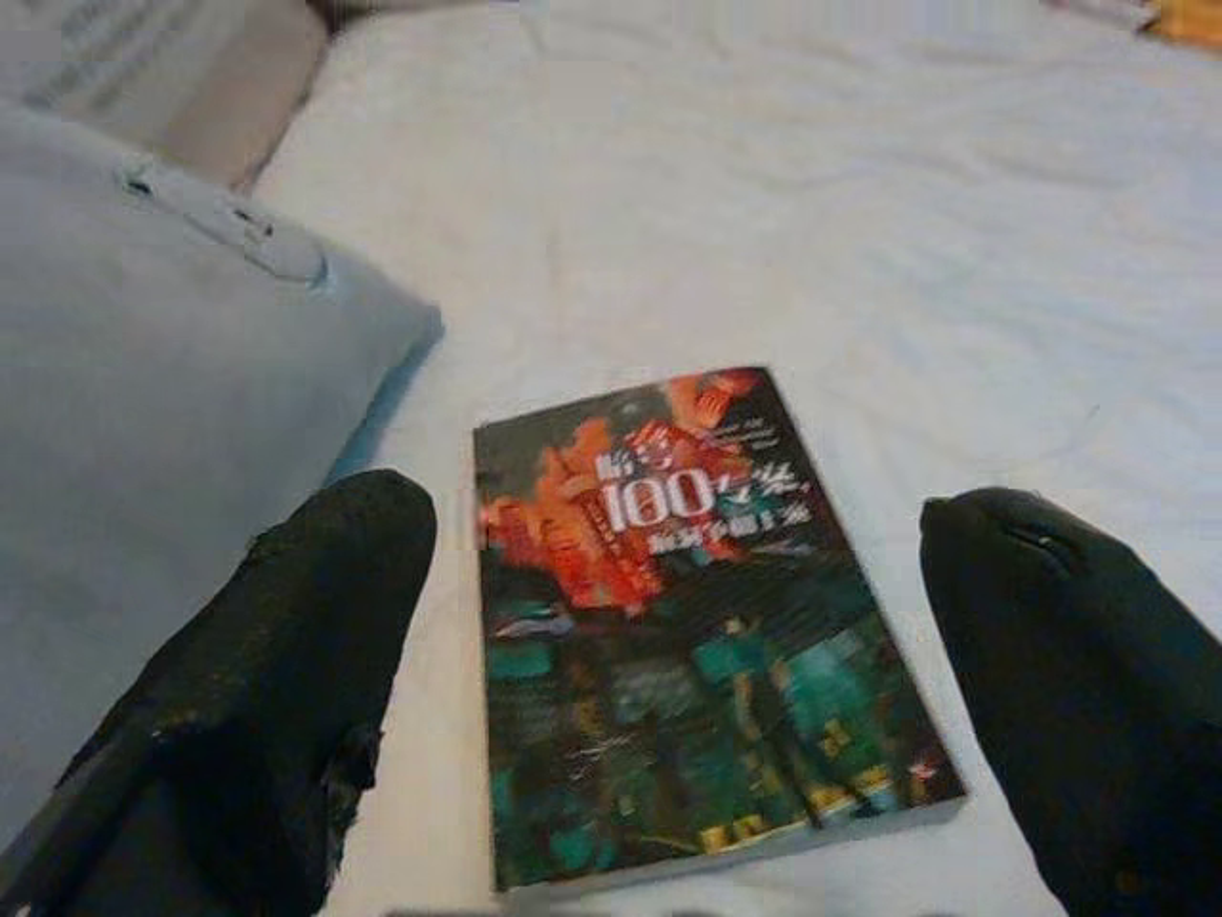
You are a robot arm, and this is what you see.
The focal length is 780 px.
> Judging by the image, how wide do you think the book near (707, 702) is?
14.2 centimetres.
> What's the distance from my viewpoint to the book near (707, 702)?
26.3 centimetres.
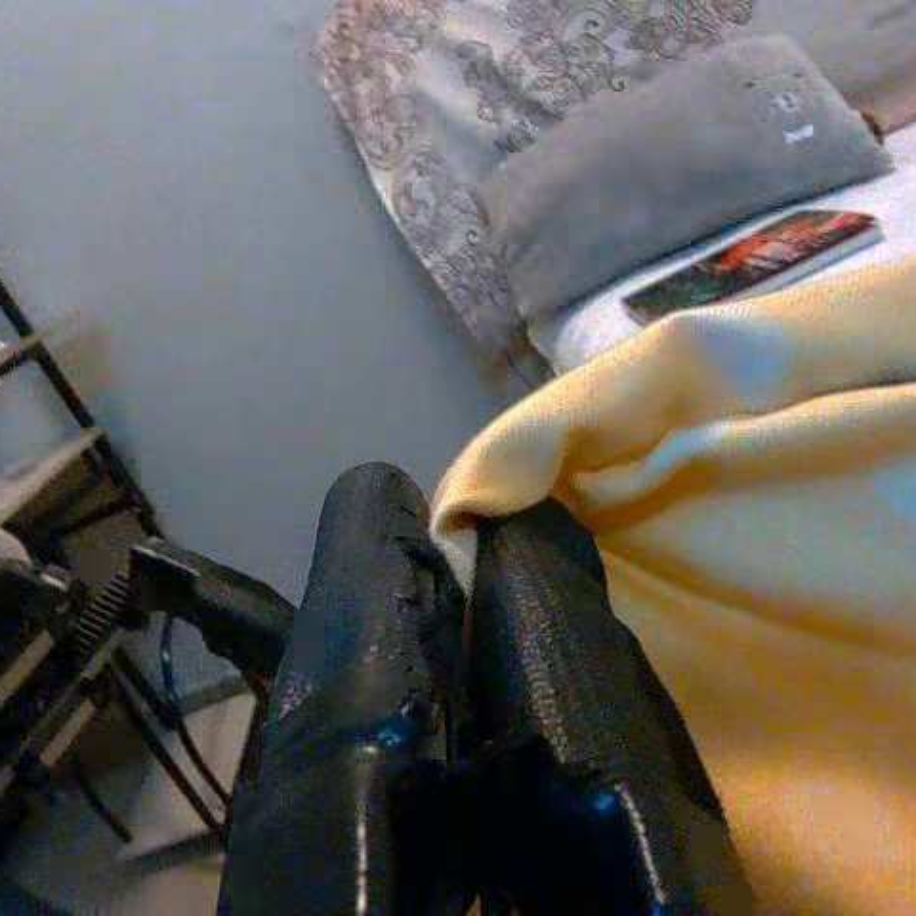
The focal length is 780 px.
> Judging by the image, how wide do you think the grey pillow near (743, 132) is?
18.6 centimetres.
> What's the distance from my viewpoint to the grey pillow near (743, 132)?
83.8 centimetres.
